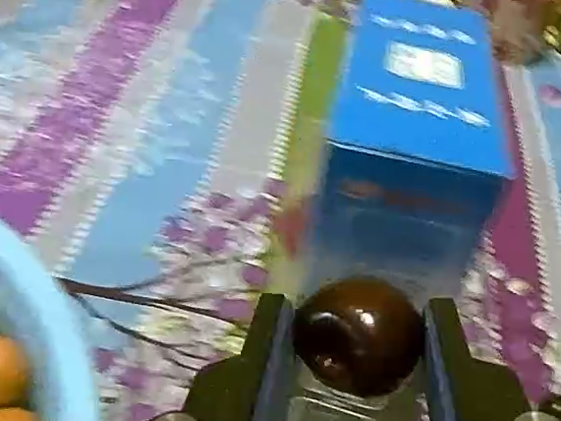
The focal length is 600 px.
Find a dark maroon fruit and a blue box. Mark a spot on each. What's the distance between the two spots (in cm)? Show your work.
Dark maroon fruit: at (356, 347), depth: about 10.7 cm
Blue box: at (420, 145), depth: about 26.2 cm
Offset across the image: about 4.9 cm
Depth offset = 26.2 - 10.7 = 15.5 cm
Total distance = sqrt(offset across the image^2 + depth offset^2) = sqrt(4.9^2 + 15.5^2) = 16.3 cm
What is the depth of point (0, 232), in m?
0.29
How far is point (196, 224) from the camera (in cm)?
44.9
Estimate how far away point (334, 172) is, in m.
0.26
